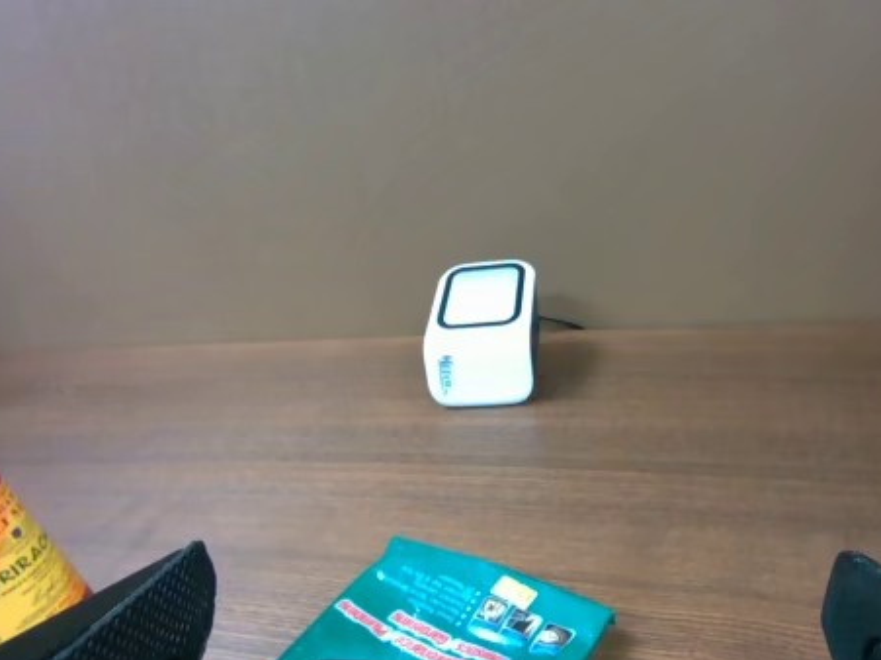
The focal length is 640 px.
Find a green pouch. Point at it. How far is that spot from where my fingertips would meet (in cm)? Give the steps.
Where the fingertips would meet: pixel (518, 582), depth: about 9.5 cm
Green pouch: pixel (444, 631), depth: about 30.2 cm
Forward = object depth - fingertip depth = 30.2 - 9.5 = 20.7 cm
Right of the fingertips: about -3.6 cm
Down from the fingertips: about 10.0 cm
Straight-line distance = sqrt(forward^2 + right^2 + down^2) = sqrt(20.7^2 + (-3.6)^2 + 10.0^2) = 23.3 cm
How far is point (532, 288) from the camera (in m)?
0.547
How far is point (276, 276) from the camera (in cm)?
69.8
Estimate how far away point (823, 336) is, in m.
0.558
